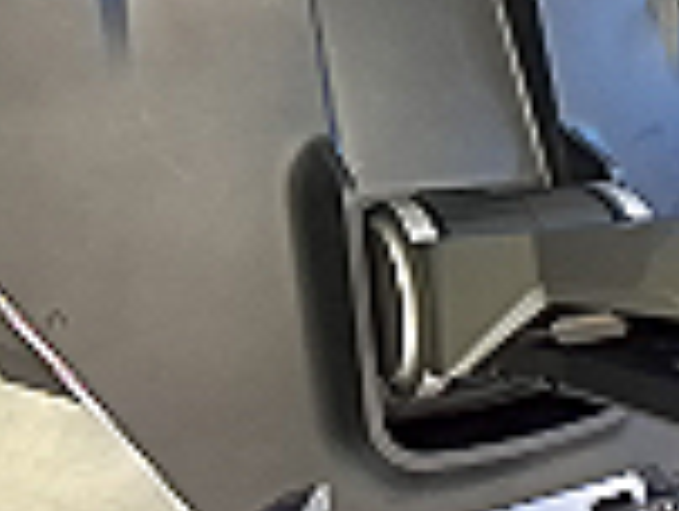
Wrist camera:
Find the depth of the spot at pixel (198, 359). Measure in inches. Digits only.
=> 15.3
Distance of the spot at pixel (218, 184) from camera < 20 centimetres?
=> no
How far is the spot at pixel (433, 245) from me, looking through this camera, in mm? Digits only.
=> 327
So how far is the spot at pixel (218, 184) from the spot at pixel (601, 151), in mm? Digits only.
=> 304
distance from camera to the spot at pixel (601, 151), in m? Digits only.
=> 0.479
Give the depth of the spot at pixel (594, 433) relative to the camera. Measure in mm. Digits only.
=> 449
